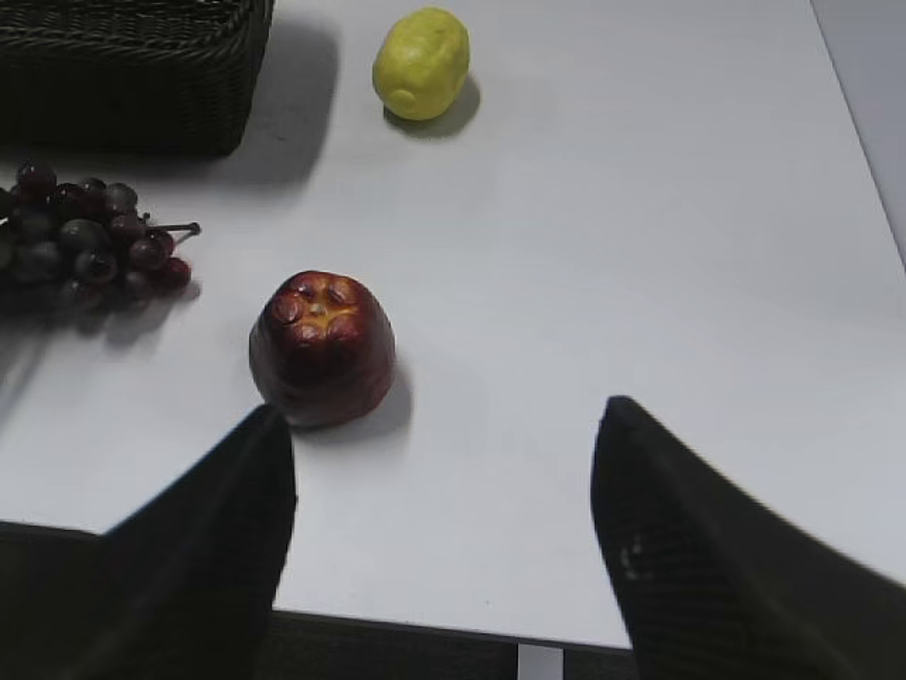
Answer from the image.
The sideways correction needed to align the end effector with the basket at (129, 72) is 186 millimeters to the left.
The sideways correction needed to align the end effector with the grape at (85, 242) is 194 millimeters to the left.
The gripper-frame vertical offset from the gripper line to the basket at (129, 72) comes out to 31 millimeters up.
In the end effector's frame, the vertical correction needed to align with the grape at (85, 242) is 50 millimeters down.
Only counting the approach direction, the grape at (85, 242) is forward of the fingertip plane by 270 millimeters.
